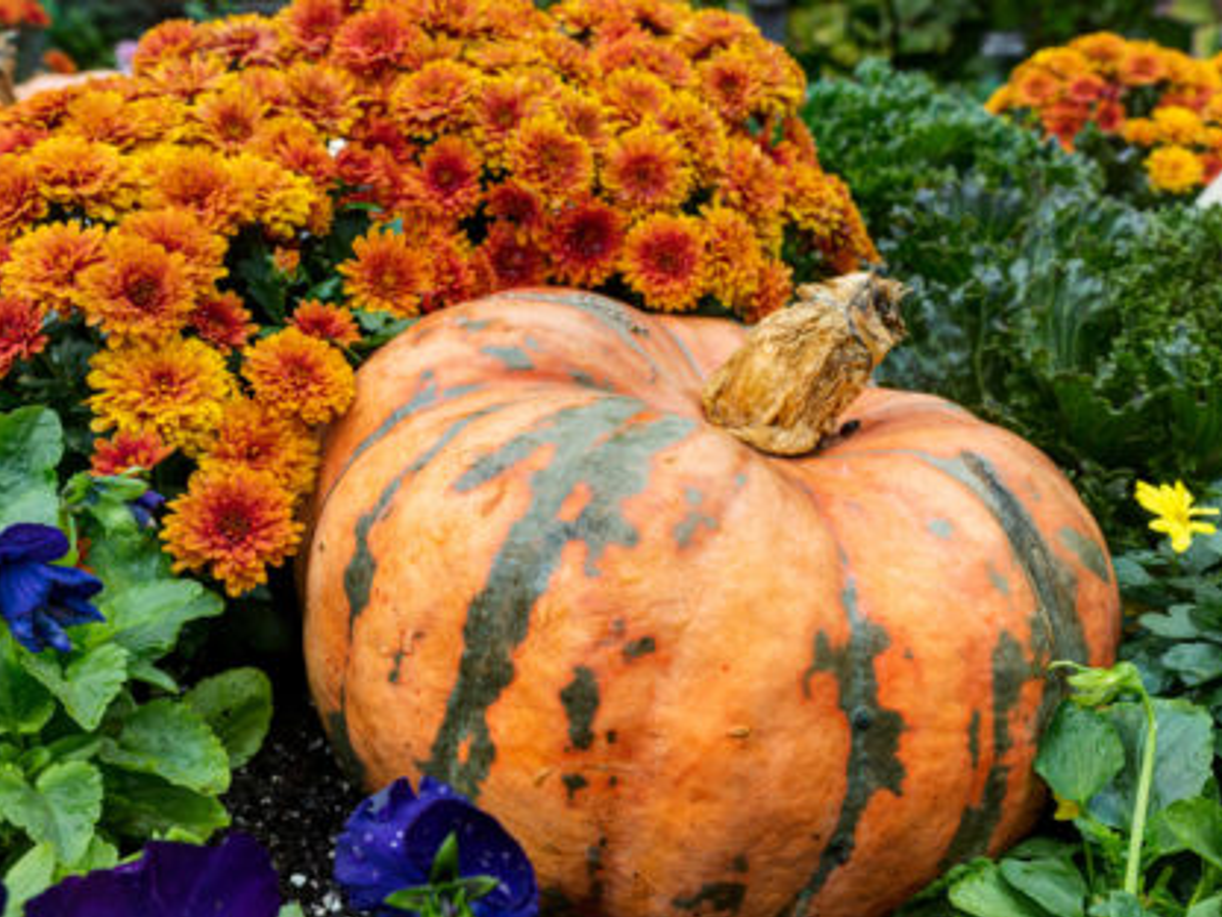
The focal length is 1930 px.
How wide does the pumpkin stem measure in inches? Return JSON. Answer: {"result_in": 1.8}
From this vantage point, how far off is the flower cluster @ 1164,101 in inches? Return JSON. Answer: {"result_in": 53.6}
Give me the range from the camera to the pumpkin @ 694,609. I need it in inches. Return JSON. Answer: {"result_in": 26.1}
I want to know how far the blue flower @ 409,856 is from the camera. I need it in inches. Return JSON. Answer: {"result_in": 20.4}
